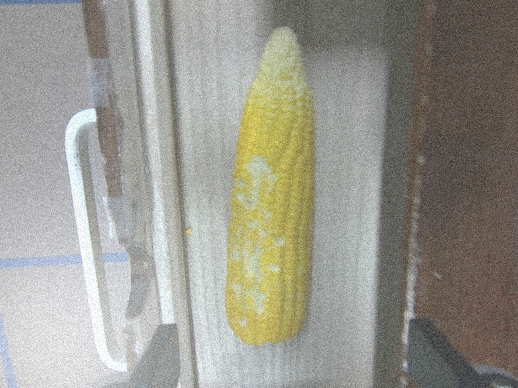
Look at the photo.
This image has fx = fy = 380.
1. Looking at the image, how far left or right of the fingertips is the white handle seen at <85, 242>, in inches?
Left: 4.8 inches.
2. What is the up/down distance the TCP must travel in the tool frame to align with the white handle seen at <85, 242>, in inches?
Up: 0.8 inches.
